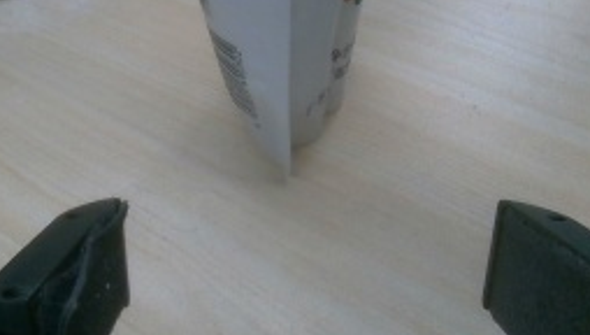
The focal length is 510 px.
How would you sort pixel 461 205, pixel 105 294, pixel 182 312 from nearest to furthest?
pixel 105 294 → pixel 182 312 → pixel 461 205

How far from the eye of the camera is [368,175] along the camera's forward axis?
0.17m

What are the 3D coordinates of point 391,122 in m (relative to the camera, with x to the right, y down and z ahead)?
(0.035, -0.016, 0.191)

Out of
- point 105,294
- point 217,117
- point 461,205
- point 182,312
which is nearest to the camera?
point 105,294

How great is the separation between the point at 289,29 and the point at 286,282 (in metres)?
0.07

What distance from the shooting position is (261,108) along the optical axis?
0.539 feet

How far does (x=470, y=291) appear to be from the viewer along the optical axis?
142 mm

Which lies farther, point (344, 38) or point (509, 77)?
point (509, 77)

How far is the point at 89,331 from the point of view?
0.240ft

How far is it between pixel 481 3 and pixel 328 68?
108 millimetres

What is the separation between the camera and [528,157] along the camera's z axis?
17.9 centimetres

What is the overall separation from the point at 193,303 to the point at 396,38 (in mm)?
142

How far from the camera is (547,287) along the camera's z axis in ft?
0.27

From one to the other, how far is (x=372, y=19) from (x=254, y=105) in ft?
0.30

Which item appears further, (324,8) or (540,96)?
(540,96)

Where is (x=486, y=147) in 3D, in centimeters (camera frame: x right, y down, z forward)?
(6.6, -0.7, 18.2)

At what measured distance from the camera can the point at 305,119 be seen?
0.563 feet

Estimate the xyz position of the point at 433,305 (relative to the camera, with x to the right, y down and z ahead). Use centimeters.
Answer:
(3.8, 3.8, 14.0)

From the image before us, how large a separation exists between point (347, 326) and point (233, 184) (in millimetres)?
62

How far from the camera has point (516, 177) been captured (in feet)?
0.57

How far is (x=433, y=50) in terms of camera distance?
0.709 ft

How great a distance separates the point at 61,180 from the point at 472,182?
0.14 m

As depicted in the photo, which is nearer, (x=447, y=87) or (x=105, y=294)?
(x=105, y=294)
